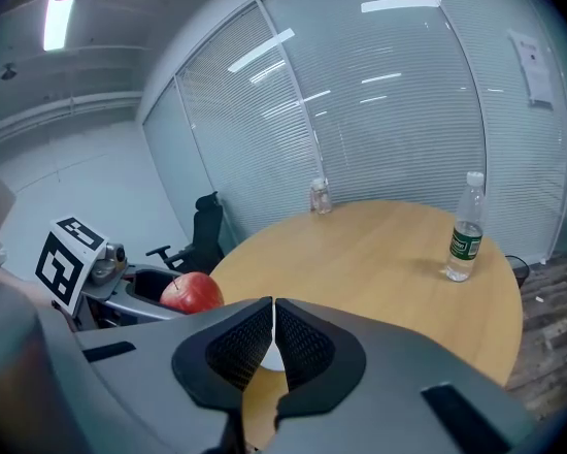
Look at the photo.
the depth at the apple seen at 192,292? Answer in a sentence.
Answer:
The depth is 5.8 inches.
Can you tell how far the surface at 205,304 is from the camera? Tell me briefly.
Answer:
Roughly 5.9 inches from the viewpoint.
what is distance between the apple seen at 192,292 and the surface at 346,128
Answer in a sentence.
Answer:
They're about 39.8 inches apart.
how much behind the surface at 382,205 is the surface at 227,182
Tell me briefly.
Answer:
About 25.2 inches.
